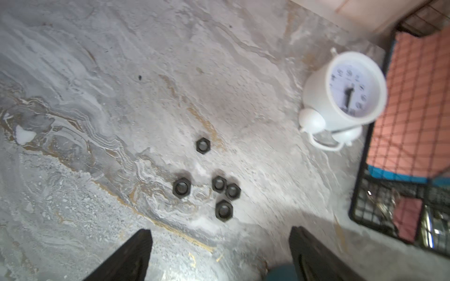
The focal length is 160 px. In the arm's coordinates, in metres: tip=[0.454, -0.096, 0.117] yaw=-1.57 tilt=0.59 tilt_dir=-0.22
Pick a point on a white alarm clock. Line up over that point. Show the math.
White alarm clock: at (344, 90)
Spot straight below the gripper: (208, 195)
Offset right in the image ≈ 0.169 m
Offset up in the image ≈ 0.125 m
Image right, in the arm's axes = (cos(yaw), sin(yaw)) = (cos(-1.57), sin(-1.57)) = (0.001, -1.000)
Image up, in the arm's axes = (-sin(yaw), cos(yaw)) = (1.000, 0.001)
Move = offset right × image right + offset up × image up = 0.169 × (0.001, -1.000) + 0.125 × (1.000, 0.001) = (0.125, -0.169) m
New position = tip + move = (0.454, -0.096) + (0.125, -0.169) = (0.579, -0.265) m
Length of the move = √(0.125² + (-0.169)²) = 0.210 m
Lined up before the move (within 0.02 m)? 0.210 ≥ 0.02, so no
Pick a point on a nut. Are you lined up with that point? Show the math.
Nut: at (224, 207)
Spot straight below the gripper: (208, 195)
Offset right in the image ≈ 0.018 m
Offset up in the image ≈ -0.012 m
Image right, in the arm's axes = (cos(yaw), sin(yaw)) = (cos(-1.57), sin(-1.57)) = (0.001, -1.000)
Image up, in the arm's axes = (-sin(yaw), cos(yaw)) = (1.000, 0.001)
Move = offset right × image right + offset up × image up = 0.018 × (0.001, -1.000) + (-0.012) × (1.000, 0.001) = (-0.012, -0.018) m
New position = tip + move = (0.454, -0.096) + (-0.012, -0.018) = (0.442, -0.114) m
Length of the move = √((-0.012)² + (-0.018)²) = 0.022 m
Lined up (within 0.02 m)? 0.022 ≥ 0.02, so no
